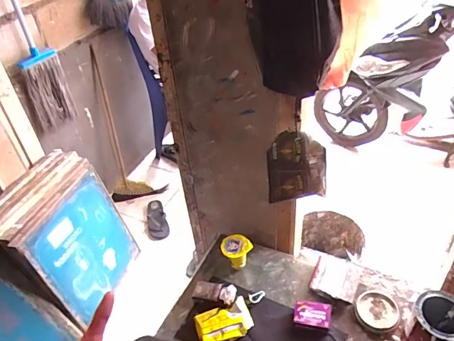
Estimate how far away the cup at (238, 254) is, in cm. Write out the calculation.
Edge pixels: (223, 238), (244, 266)
Actual span ≈ 9.6 cm
Span in the image = √((244 - 223)² + (266 - 238)²) = 35 px
Focal length ≈ 390 px
Depth = focal length × actual span / span in the image = 390 × 9.6 / 35 = 107.0 cm
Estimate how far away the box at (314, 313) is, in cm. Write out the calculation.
Edge pixels: (293, 315), (331, 315)
Actual span ≈ 9.2 cm
Span in the image = 331 - 293 = 38 px
Depth = focal length × actual span / span in the image = 390 × 9.2 / 38 = 94.4 cm
